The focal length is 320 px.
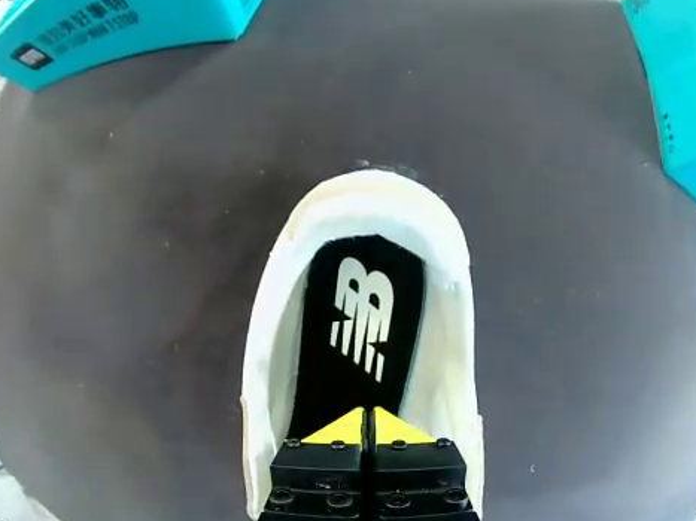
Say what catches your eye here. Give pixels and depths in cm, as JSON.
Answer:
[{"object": "shoe", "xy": [447, 362], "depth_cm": 10.5}, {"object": "black insole", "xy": [361, 320], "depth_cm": 14.9}]

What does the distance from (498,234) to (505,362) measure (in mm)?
88

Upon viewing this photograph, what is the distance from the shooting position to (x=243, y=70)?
198 mm

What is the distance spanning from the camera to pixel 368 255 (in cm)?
14.4

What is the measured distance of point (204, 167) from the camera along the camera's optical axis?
19.7cm

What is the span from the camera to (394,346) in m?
0.145

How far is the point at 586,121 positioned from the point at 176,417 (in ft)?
1.347

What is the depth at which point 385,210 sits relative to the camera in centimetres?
7.9

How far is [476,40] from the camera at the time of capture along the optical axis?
0.638 feet

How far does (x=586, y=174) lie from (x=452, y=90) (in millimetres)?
124

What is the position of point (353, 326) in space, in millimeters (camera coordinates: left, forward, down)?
(-3, 149, 32)

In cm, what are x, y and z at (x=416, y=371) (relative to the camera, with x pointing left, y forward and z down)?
(-3.1, 13.5, 5.1)

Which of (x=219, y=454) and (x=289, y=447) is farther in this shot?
(x=219, y=454)

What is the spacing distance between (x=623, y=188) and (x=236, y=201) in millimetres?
309

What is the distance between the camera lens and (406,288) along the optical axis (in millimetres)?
141

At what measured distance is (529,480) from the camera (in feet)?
0.601

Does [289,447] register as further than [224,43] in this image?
No

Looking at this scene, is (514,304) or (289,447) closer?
(289,447)
